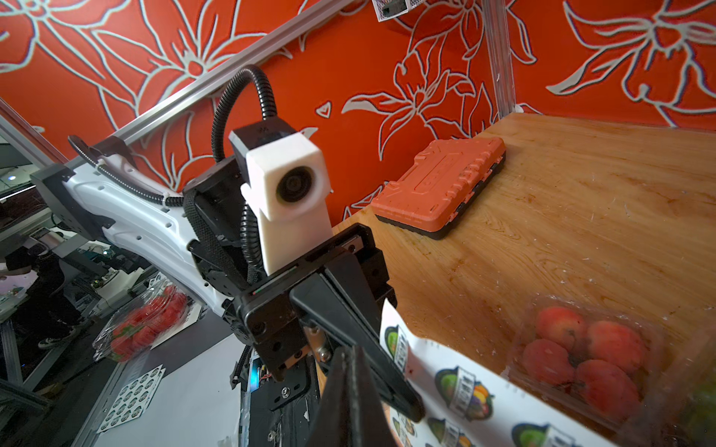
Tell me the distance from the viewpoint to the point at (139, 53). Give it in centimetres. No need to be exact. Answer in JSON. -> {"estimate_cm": 50}
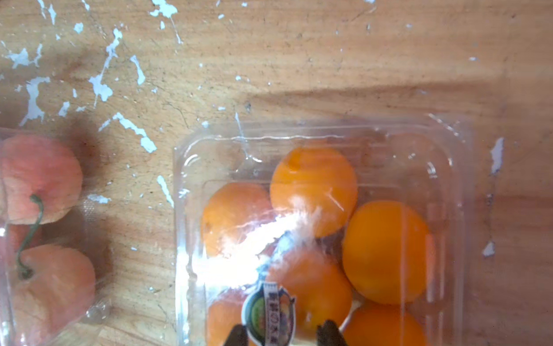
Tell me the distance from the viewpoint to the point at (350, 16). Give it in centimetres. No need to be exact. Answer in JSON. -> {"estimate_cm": 13}
